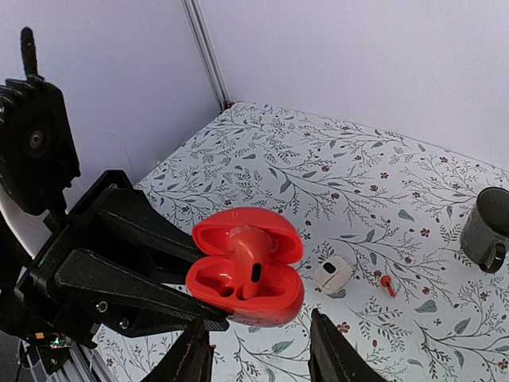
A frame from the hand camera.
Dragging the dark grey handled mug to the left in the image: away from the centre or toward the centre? toward the centre
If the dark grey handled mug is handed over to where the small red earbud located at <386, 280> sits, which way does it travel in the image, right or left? left
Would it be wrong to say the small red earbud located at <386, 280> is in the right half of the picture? no
